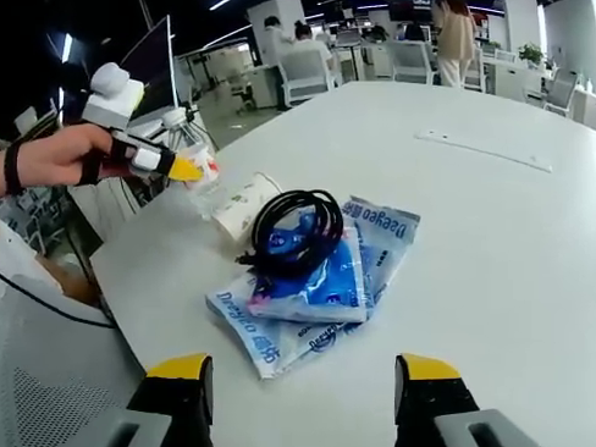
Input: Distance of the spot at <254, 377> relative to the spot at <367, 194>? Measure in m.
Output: 0.267 meters
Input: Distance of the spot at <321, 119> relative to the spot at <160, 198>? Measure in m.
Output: 0.450 meters
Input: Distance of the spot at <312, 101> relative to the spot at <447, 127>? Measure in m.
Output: 0.507 meters
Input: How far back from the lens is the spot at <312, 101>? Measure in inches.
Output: 33.2 inches
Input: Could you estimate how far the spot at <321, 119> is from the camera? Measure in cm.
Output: 65.1 centimeters
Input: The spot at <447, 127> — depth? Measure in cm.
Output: 48.1 centimeters
